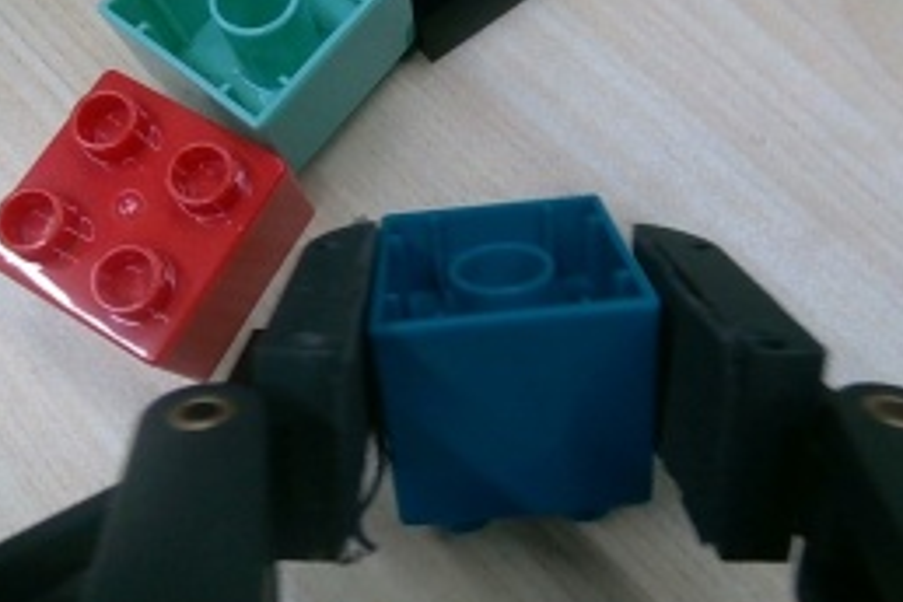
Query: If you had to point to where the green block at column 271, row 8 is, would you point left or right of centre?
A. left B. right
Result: A
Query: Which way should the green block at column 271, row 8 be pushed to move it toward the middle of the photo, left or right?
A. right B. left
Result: A
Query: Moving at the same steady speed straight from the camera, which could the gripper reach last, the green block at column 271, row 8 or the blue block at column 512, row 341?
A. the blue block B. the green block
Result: B
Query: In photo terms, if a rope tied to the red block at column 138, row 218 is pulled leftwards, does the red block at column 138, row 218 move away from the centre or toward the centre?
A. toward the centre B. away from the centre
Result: B
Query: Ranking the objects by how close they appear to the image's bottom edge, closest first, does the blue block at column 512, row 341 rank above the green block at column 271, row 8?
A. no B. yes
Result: B
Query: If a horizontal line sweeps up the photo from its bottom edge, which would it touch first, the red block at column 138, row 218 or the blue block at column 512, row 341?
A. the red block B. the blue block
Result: B
